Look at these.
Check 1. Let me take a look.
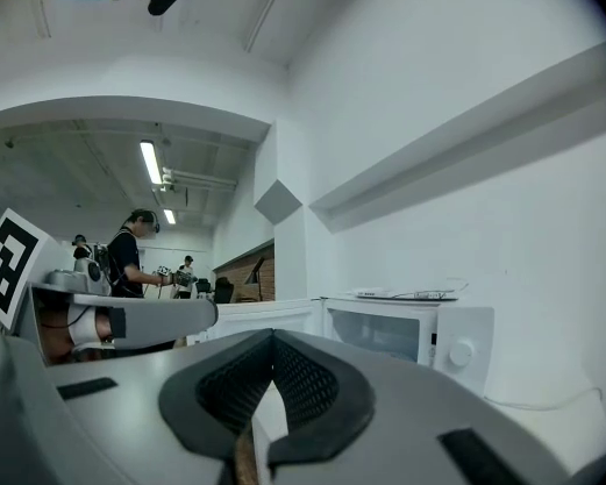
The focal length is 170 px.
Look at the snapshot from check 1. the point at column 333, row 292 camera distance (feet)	3.2
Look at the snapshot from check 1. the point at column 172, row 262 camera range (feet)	15.3
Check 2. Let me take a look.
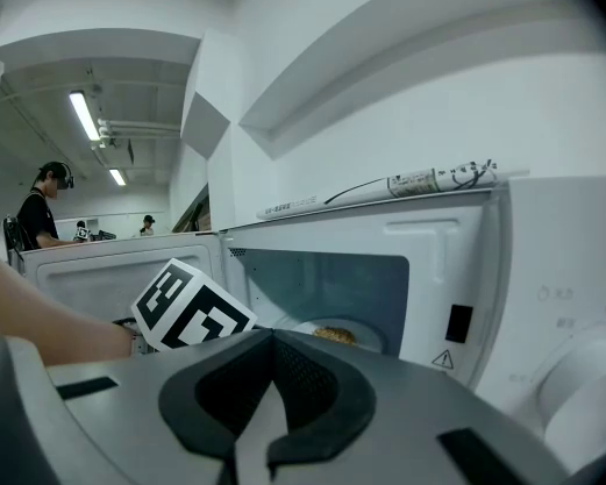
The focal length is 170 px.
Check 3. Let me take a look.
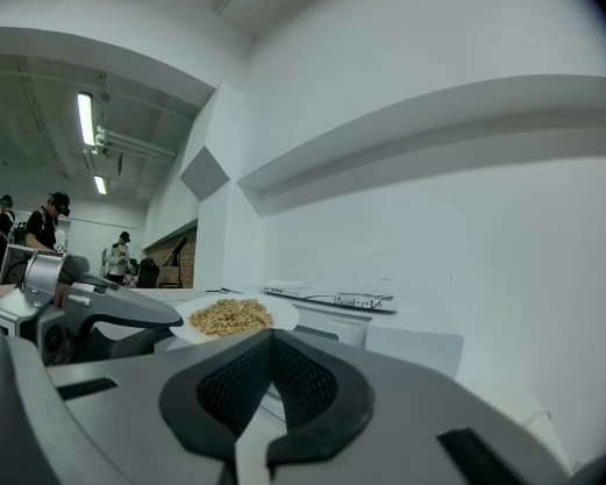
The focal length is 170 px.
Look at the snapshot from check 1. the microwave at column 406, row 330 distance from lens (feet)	1.8
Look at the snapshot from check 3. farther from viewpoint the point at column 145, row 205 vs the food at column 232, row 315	point at column 145, row 205
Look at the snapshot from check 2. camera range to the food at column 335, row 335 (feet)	0.9
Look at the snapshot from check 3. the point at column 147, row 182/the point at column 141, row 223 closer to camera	point at column 147, row 182
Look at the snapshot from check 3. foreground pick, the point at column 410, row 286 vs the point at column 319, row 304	point at column 319, row 304
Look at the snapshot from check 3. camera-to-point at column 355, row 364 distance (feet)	0.2
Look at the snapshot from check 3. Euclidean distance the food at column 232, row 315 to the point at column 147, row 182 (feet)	16.8
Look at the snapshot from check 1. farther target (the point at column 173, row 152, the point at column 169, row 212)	point at column 169, row 212
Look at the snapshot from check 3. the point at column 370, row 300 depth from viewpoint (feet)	0.7
